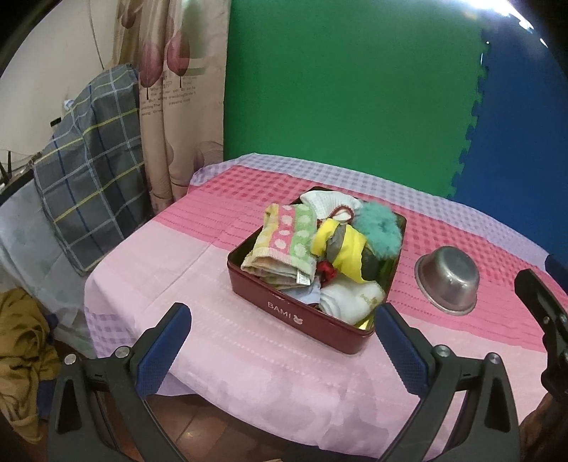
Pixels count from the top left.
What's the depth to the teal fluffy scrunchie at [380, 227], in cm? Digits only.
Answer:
26.7
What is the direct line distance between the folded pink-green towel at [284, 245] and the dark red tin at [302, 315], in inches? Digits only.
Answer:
2.8
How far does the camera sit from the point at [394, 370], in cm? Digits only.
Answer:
18.2
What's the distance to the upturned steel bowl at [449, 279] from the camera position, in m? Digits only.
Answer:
0.235
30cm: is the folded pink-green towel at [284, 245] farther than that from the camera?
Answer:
No
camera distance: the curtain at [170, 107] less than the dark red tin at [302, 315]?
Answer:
No
